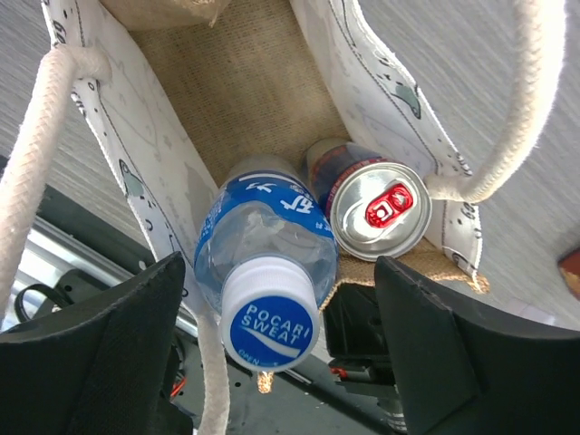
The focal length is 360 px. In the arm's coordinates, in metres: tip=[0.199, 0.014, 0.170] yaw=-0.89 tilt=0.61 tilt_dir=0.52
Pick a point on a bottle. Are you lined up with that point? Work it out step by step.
Bottle: pixel (266, 260)
Spot straight below the gripper: (282, 263)
Error right in the picture ~ -0.007 m
Error up in the picture ~ 0.010 m
Picture right, in the arm's axes = (cos(yaw), sin(yaw)) = (cos(-0.89), sin(-0.89)) = (0.629, -0.777)
Picture up, in the arm's axes = (-sin(yaw), cos(yaw)) = (0.777, 0.629)
Move = error right * picture right + error up * picture up = -0.007 * (0.629, -0.777) + 0.010 * (0.777, 0.629) = (0.003, 0.012) m
Target = tip + move = (0.199, 0.014) + (0.003, 0.012) = (0.202, 0.026) m
Distance to move = sqrt(0.003**2 + 0.012**2) = 0.012 m
Lined up (within 0.02 m)? 0.012 < 0.02, so yes
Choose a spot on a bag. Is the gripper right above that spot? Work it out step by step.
Bag: pixel (245, 86)
Spot straight below the gripper: (282, 263)
Error right in the picture ~ -0.014 m
Error up in the picture ~ 0.082 m
Picture right, in the arm's axes = (cos(yaw), sin(yaw)) = (cos(-0.89), sin(-0.89)) = (0.629, -0.777)
Picture up, in the arm's axes = (-sin(yaw), cos(yaw)) = (0.777, 0.629)
Move = error right * picture right + error up * picture up = -0.014 * (0.629, -0.777) + 0.082 * (0.777, 0.629) = (0.055, 0.062) m
Target = tip + move = (0.199, 0.014) + (0.055, 0.062) = (0.254, 0.076) m
Distance to move = sqrt(0.055**2 + 0.062**2) = 0.083 m
Lined up (within 0.02 m)? 0.083 >= 0.02, so no
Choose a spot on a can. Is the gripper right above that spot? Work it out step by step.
Can: pixel (373, 198)
Spot straight below the gripper: (282, 263)
Error right in the picture ~ 0.047 m
Error up in the picture ~ 0.021 m
Picture right, in the arm's axes = (cos(yaw), sin(yaw)) = (cos(-0.89), sin(-0.89)) = (0.629, -0.777)
Picture up, in the arm's axes = (-sin(yaw), cos(yaw)) = (0.777, 0.629)
Move = error right * picture right + error up * picture up = 0.047 * (0.629, -0.777) + 0.021 * (0.777, 0.629) = (0.046, -0.023) m
Target = tip + move = (0.199, 0.014) + (0.046, -0.023) = (0.245, -0.009) m
Distance to move = sqrt(0.046**2 + (-0.023)**2) = 0.051 m
Lined up (within 0.02 m)? 0.051 >= 0.02, so no
